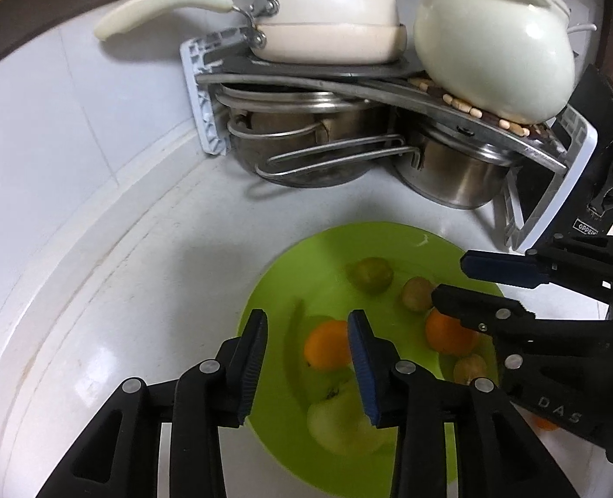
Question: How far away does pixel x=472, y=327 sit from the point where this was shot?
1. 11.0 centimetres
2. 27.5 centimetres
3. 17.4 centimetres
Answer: 1.

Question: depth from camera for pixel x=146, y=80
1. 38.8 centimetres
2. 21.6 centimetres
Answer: 2.

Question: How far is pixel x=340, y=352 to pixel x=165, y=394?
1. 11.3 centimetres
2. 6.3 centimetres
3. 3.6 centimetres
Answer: 1.

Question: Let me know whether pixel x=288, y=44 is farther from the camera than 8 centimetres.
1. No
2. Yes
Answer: 2.

